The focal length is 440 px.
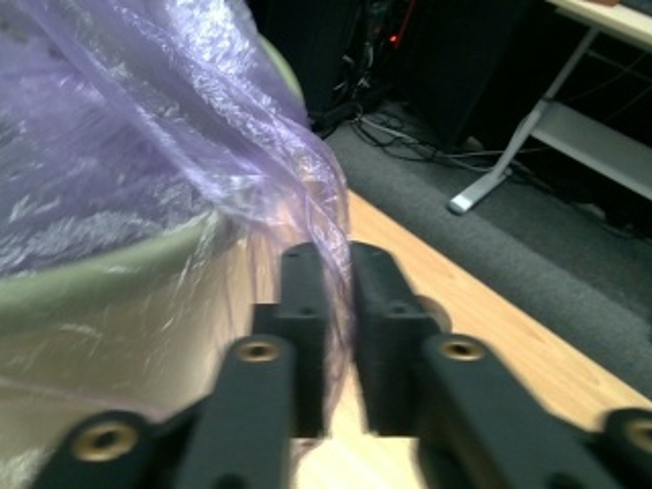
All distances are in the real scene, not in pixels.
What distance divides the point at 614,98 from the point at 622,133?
133mm

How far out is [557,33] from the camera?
62.54 inches

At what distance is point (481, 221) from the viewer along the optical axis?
5.565ft

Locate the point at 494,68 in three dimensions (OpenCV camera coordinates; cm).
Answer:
(55.0, -58.1, 149.6)

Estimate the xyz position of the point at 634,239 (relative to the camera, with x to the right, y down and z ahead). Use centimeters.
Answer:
(125.2, -2.1, 188.7)

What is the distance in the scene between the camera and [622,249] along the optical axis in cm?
180.7

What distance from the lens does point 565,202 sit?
76.89 inches

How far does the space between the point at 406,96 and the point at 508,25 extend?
607 millimetres

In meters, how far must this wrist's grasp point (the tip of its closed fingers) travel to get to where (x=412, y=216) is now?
1.52

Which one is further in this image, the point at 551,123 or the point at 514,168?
the point at 514,168

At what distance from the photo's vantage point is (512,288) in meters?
1.47

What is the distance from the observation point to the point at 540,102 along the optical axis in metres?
1.66

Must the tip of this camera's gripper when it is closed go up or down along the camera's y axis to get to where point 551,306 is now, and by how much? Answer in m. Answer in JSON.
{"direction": "down", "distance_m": 0.191}

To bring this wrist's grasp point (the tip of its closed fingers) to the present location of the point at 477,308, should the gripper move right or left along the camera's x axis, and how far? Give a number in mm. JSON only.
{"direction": "right", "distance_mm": 134}

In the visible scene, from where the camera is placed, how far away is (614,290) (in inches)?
63.34

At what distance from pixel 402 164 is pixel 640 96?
0.85 metres

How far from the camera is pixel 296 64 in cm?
160.0

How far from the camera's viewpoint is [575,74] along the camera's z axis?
1.66 metres

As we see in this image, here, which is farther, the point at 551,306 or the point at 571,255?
the point at 571,255

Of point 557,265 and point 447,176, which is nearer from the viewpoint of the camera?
point 557,265

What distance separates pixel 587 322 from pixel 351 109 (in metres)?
1.16

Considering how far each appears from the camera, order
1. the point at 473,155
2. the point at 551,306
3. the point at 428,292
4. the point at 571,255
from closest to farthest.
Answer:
the point at 428,292 → the point at 551,306 → the point at 571,255 → the point at 473,155

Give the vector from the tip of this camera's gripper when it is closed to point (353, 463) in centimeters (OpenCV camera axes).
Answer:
(1.6, 13.0, 16.5)

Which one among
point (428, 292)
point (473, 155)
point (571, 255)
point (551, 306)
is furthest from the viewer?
point (473, 155)

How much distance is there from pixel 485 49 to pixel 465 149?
1.682 ft

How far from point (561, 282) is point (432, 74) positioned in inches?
36.25

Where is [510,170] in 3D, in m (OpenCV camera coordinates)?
(0.790, -0.321, 1.966)
